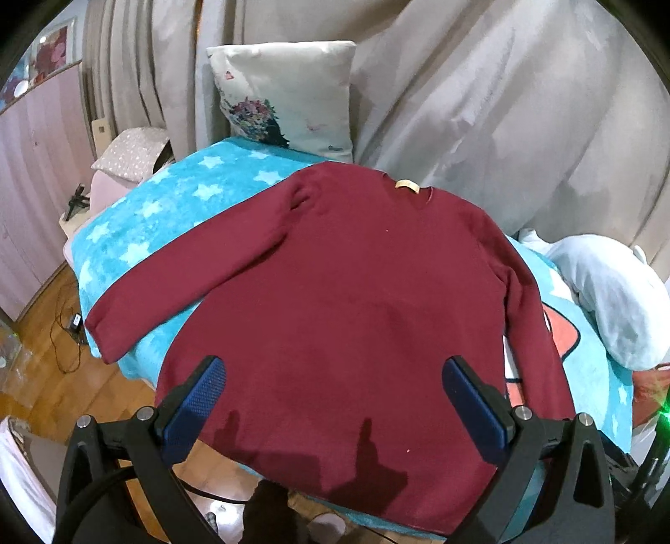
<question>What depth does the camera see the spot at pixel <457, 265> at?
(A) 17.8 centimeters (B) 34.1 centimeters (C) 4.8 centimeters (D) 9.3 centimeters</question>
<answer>B</answer>
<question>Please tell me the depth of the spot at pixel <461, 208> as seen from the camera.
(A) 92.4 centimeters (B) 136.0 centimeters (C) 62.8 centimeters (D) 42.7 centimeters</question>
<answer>D</answer>
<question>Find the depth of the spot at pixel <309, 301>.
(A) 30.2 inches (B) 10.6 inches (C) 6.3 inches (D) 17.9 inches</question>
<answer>B</answer>
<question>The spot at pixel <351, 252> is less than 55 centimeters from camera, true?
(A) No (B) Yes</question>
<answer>B</answer>
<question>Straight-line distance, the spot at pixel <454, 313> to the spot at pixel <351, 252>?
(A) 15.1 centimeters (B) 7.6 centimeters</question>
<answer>A</answer>
